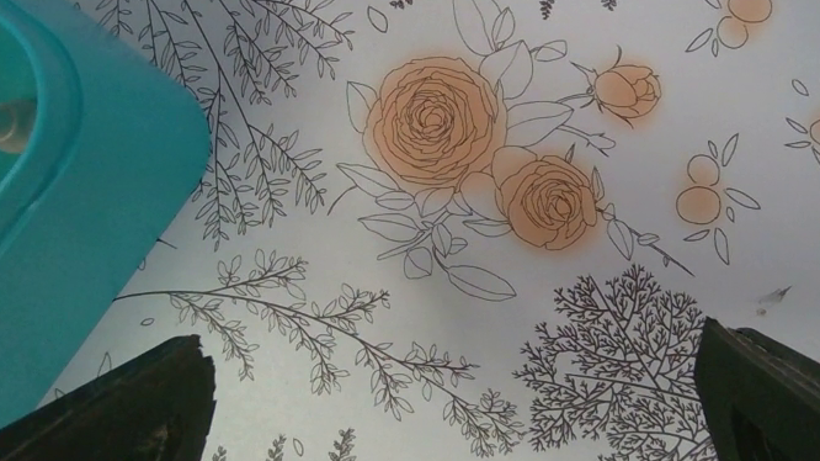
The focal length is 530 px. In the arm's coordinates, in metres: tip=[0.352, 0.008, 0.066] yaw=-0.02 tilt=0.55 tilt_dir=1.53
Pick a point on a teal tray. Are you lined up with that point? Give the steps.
Teal tray: pixel (51, 217)
Spot straight below the gripper: (465, 316)
Error right in the picture ≈ -0.088 m
Error up in the picture ≈ 0.027 m
Picture right, in the arm's axes = (cos(yaw), sin(yaw)) = (cos(-0.02), sin(-0.02)) = (1.000, -0.020)
Picture up, in the arm's axes = (-sin(yaw), cos(yaw)) = (0.020, 1.000)
Move = error right * picture right + error up * picture up = -0.088 * (1.000, -0.020) + 0.027 * (0.020, 1.000) = (-0.087, 0.029) m
Goal = tip + move = (0.352, 0.008) + (-0.087, 0.029) = (0.265, 0.037) m
Distance to move = sqrt((-0.087)^2 + 0.029^2) = 0.092 m
Lined up (within 0.02 m)? 0.092 >= 0.02, so no
